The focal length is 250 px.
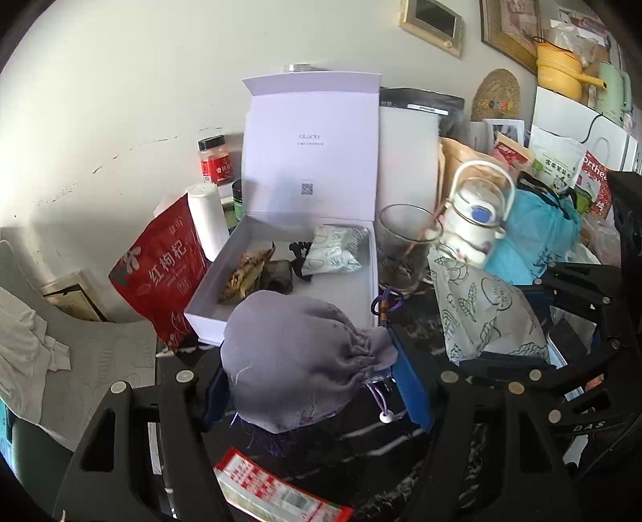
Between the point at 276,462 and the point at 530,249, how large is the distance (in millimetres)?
423

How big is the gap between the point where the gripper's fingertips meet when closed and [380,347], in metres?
0.04

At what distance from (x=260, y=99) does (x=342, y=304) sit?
37.7 centimetres

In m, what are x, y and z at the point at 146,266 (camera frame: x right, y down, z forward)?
(-0.189, 0.008, 0.225)

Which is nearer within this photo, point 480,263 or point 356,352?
point 356,352

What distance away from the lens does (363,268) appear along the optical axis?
38.9 centimetres

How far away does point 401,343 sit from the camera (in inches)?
3.77

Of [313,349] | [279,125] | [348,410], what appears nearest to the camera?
[313,349]

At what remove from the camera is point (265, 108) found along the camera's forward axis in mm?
372

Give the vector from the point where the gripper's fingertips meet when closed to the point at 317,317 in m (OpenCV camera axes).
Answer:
(0.000, -0.013, -0.037)

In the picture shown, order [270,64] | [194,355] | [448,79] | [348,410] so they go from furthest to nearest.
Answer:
[448,79] → [270,64] → [194,355] → [348,410]

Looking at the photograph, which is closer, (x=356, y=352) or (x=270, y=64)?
(x=356, y=352)

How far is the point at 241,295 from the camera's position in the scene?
29.1 cm

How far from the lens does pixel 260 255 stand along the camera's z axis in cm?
33.9

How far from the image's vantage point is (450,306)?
0.12 meters

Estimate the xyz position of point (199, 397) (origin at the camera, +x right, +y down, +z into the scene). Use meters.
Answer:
(-0.039, 0.045, 0.065)

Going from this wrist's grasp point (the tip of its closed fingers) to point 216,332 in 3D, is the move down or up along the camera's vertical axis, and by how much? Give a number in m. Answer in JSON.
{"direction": "down", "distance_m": 0.052}

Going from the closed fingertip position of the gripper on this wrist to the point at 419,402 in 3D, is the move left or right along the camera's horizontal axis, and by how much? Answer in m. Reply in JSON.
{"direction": "right", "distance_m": 0.035}

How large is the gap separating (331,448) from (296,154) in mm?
415

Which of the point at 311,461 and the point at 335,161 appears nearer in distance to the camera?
the point at 311,461

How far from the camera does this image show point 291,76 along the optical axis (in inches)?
12.20

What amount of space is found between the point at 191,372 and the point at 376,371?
0.07 meters

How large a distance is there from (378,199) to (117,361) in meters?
0.81

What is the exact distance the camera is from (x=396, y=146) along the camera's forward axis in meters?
0.36

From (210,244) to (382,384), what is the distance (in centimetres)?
33.7

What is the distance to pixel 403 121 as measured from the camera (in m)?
0.35

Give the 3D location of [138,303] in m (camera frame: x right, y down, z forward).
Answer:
(-0.195, 0.048, 0.214)
